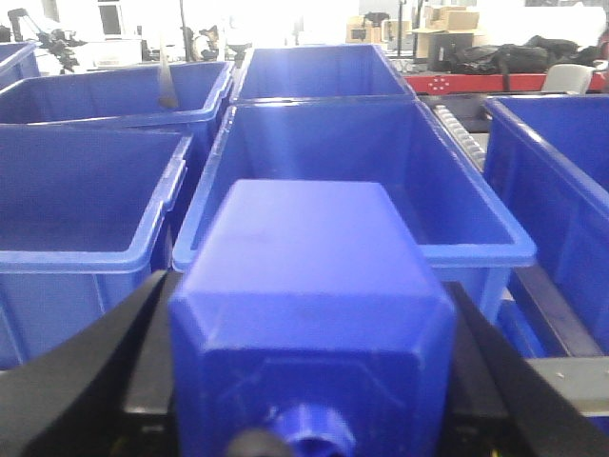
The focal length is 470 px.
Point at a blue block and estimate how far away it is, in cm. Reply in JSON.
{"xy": [311, 313], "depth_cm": 7.2}
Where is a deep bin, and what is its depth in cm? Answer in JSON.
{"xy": [343, 70], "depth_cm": 125.1}
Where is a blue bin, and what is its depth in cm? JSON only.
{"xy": [88, 195], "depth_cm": 77.3}
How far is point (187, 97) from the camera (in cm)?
104.0
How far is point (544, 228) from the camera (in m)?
0.65
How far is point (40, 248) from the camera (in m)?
0.74
